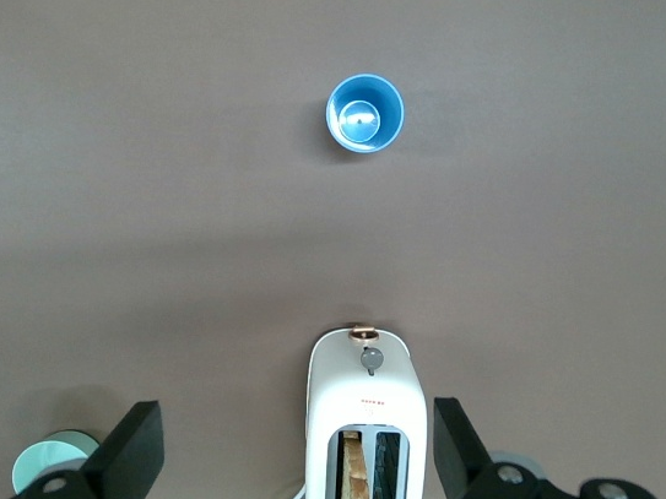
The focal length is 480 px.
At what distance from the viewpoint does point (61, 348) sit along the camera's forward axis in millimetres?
669

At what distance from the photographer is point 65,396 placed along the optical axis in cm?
68.3

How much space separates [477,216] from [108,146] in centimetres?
49.4

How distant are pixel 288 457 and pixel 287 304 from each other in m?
0.234

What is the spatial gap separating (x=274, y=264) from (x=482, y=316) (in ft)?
0.966

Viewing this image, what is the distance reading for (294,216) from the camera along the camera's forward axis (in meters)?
0.630

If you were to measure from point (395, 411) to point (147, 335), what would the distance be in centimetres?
36.8

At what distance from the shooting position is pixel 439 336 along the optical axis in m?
0.662

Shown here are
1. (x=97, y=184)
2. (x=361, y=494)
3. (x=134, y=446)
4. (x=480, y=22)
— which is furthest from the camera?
(x=97, y=184)

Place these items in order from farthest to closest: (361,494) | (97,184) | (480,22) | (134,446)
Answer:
(97,184) > (480,22) > (361,494) > (134,446)

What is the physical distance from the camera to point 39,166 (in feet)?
2.026

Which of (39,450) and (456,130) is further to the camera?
(39,450)

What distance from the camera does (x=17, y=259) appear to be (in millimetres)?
643

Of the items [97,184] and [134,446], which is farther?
[97,184]

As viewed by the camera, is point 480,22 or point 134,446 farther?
point 480,22

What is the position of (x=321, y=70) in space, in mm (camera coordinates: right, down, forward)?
(-14, -227, 594)

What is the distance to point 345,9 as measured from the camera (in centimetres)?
57.9

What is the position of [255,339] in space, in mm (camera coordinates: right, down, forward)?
(-108, 124, 664)

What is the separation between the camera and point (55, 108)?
603 millimetres

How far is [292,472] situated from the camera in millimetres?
705

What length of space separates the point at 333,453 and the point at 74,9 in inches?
24.26

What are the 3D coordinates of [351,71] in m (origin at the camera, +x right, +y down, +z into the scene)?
(0.023, -0.226, 0.595)

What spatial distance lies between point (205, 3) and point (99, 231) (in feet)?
1.074
